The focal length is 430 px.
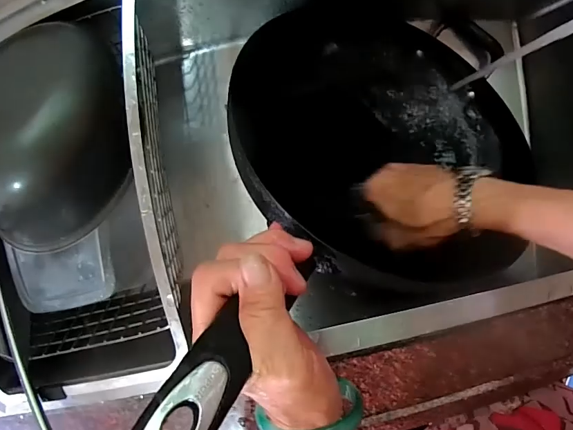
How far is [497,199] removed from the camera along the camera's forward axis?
0.876 feet

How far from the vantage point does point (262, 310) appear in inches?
7.33

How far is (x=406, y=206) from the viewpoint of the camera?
309mm

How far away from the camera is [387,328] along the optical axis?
32.8 cm

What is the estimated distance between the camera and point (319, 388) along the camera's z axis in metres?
0.189

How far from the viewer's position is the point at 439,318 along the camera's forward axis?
12.93 inches

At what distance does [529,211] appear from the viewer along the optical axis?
25.6 cm

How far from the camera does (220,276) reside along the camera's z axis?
20.3cm
